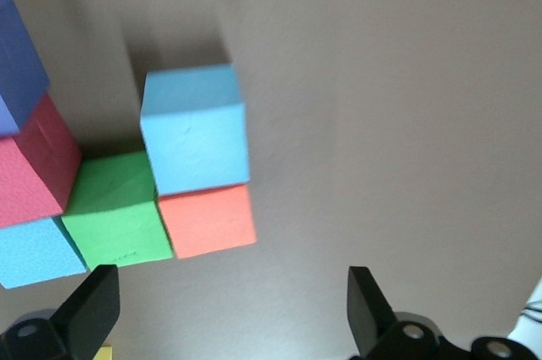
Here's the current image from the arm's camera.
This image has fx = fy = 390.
Q: If the camera were centred on the red block @ (x=210, y=220) and should pan to centre the pink block @ (x=12, y=180), which pan direction would be an error, left or right?
A: right
B: left
A: A
Q: If the wrist camera were rolled a full turn about its viewing axis before the shot, which side of the red block @ (x=210, y=220) would the pink block @ (x=12, y=180) appear on, left or right?
A: right
B: left
A: B
